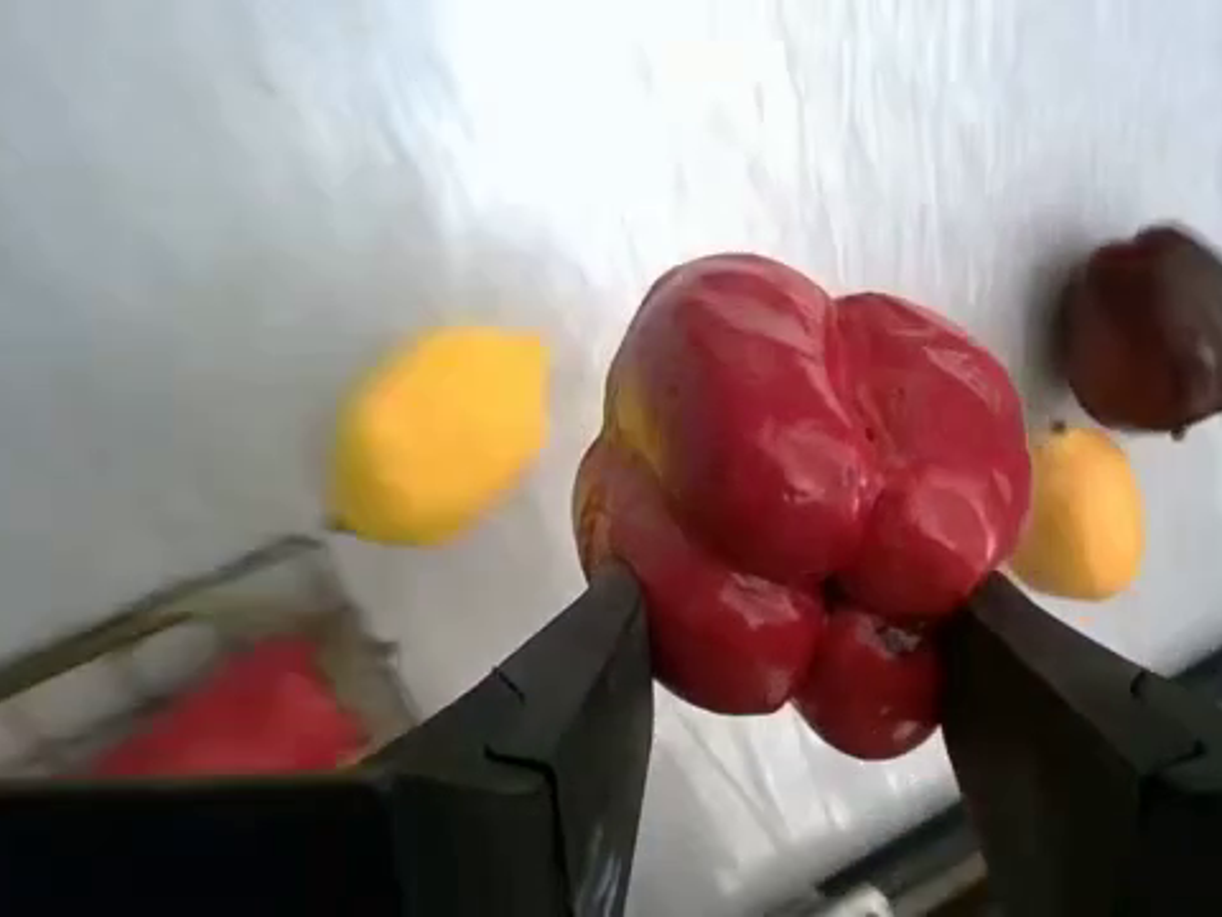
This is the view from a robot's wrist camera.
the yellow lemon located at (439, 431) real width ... 6 centimeters.
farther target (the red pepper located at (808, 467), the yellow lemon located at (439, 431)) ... The yellow lemon.
